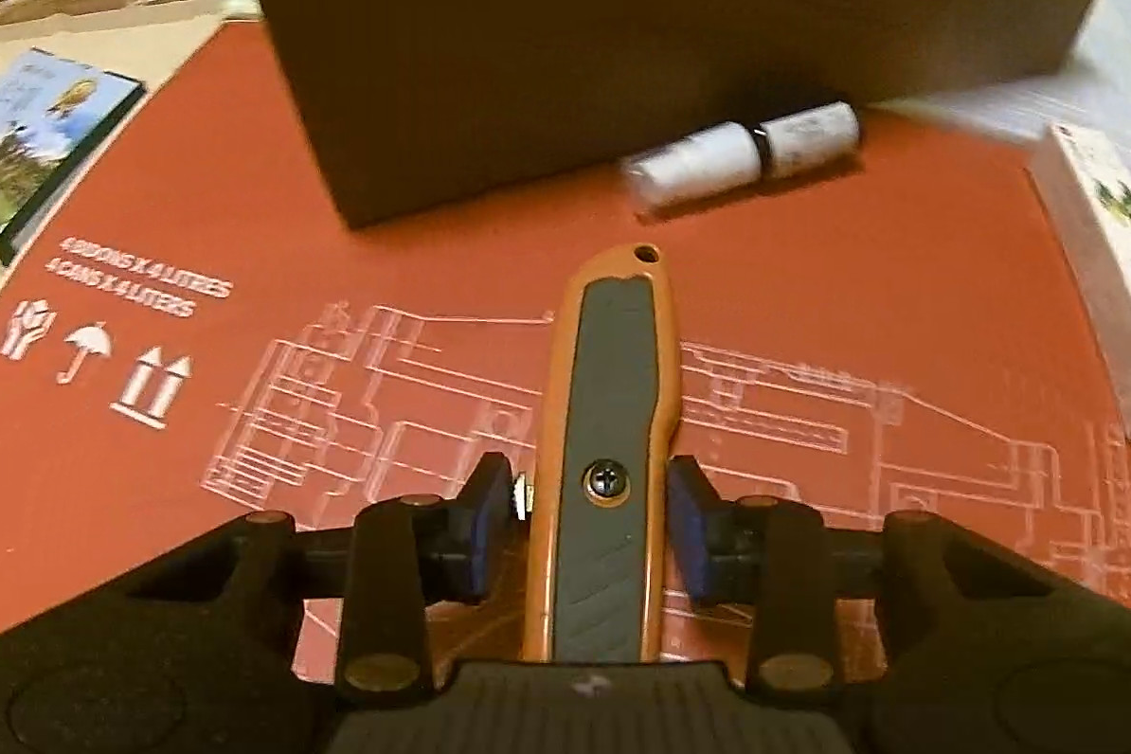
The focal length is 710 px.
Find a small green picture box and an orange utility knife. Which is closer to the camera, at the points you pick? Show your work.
Small green picture box: at (26, 143), depth: about 48.3 cm
Orange utility knife: at (606, 446), depth: about 14.9 cm
Depths: 14.9 < 48.3
Answer: orange utility knife
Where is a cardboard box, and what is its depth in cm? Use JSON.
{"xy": [685, 10], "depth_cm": 19.3}
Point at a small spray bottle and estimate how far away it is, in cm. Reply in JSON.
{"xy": [742, 157], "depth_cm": 22.1}
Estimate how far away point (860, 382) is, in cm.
19.3
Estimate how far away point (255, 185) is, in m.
0.238
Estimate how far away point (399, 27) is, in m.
0.168
